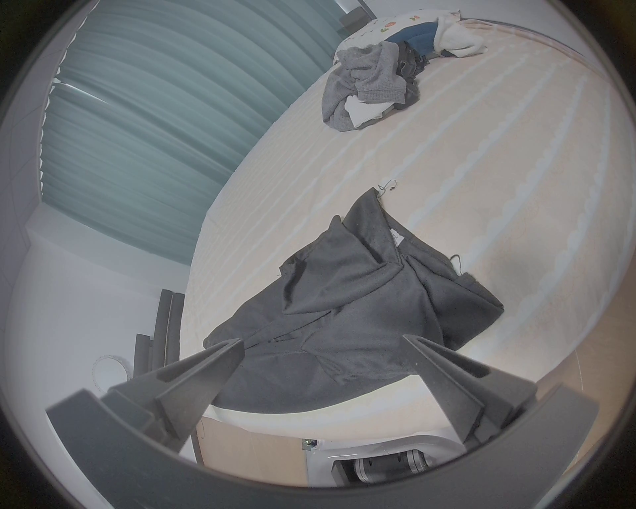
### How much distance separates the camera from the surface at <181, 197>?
Its depth is about 143.5 cm.

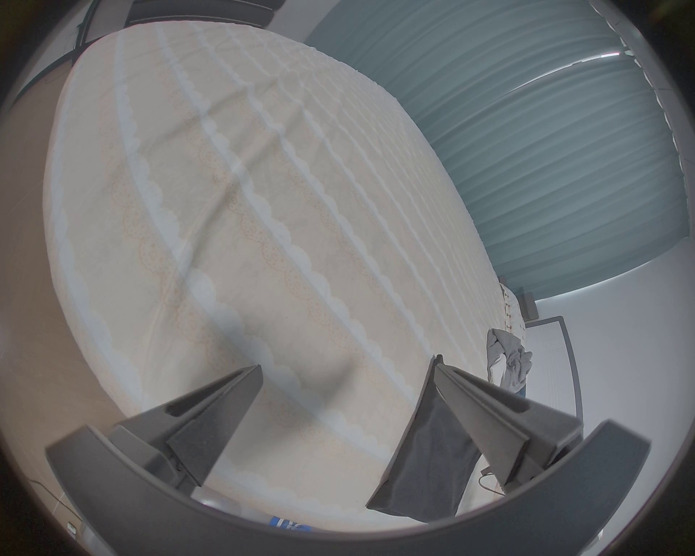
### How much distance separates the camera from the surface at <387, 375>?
Its depth is about 18.6 cm.

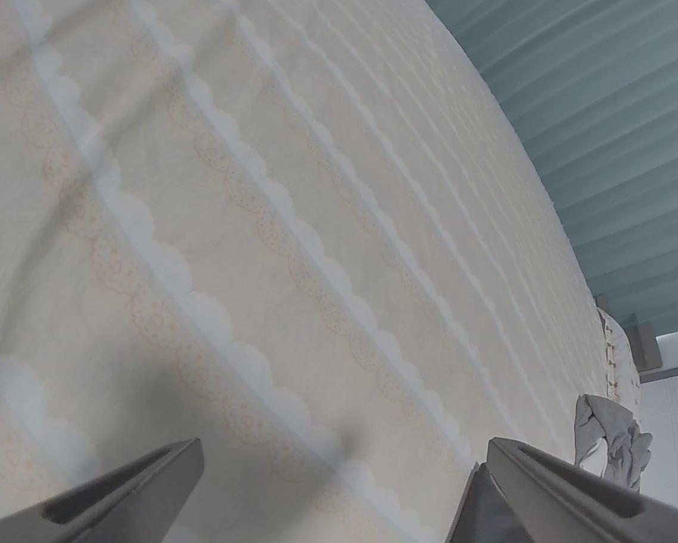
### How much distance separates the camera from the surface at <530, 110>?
Its depth is about 116.9 cm.

